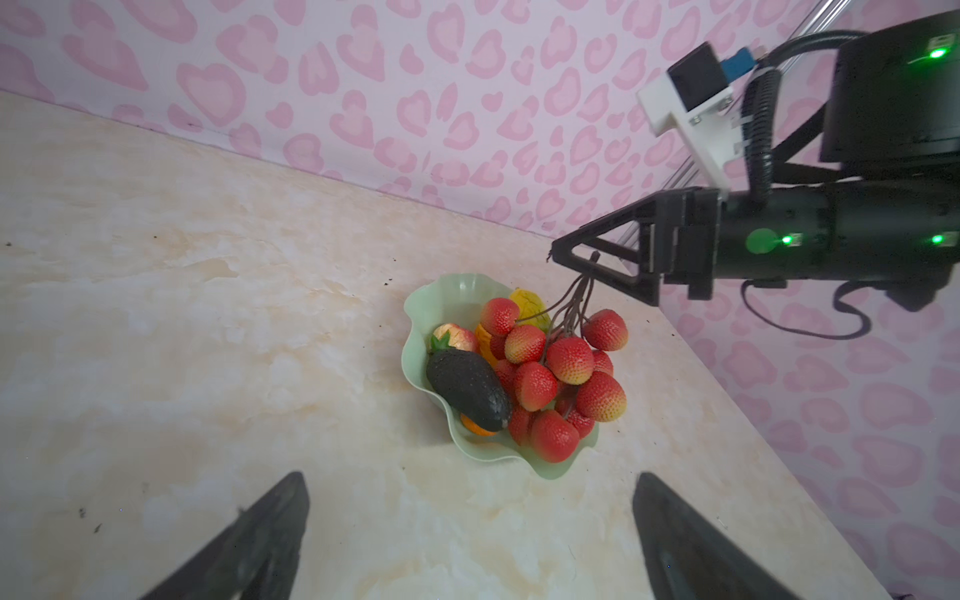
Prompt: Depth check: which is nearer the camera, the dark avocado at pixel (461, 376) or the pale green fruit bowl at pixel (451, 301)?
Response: Of the dark avocado at pixel (461, 376) and the pale green fruit bowl at pixel (451, 301), the shallower in depth is the dark avocado.

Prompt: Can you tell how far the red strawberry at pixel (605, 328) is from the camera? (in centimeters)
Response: Seen from the camera, the red strawberry at pixel (605, 328) lies at a depth of 30.9 centimeters.

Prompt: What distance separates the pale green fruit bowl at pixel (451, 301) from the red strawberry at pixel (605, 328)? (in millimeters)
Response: The distance separating the pale green fruit bowl at pixel (451, 301) and the red strawberry at pixel (605, 328) is roughly 164 millimeters.

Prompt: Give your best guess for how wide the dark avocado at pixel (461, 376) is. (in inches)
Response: For the dark avocado at pixel (461, 376), the width is 1.8 inches.

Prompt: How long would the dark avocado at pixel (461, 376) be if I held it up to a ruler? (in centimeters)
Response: Lengthwise, the dark avocado at pixel (461, 376) comes in at around 8.6 centimeters.

